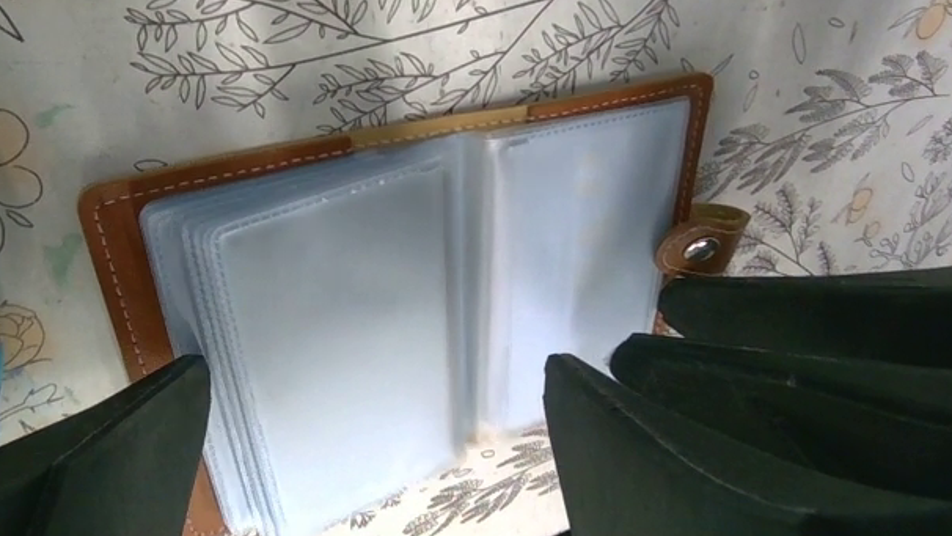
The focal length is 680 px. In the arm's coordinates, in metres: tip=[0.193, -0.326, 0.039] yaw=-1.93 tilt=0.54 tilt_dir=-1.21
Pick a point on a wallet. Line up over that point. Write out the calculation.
Wallet: at (373, 263)
Going straight down, the gripper lands at: (356, 328)
Gap right in the picture ≈ 0.005 m
Gap up in the picture ≈ 0.016 m
Picture right, in the arm's axes = (cos(yaw), sin(yaw)) = (cos(-1.93), sin(-1.93)) = (-0.352, -0.936)
Picture up, in the arm's axes = (-sin(yaw), cos(yaw)) = (0.936, -0.352)
Move = gap right × picture right + gap up × picture up = 0.005 × (-0.352, -0.936) + 0.016 × (0.936, -0.352) = (0.013, -0.010) m
Target = tip + move = (0.193, -0.326) + (0.013, -0.010) = (0.206, -0.336) m
Length of the move = √(0.013² + (-0.010)²) = 0.016 m
Lined up to begin with (within 0.02 m)? 0.016 < 0.02, so yes
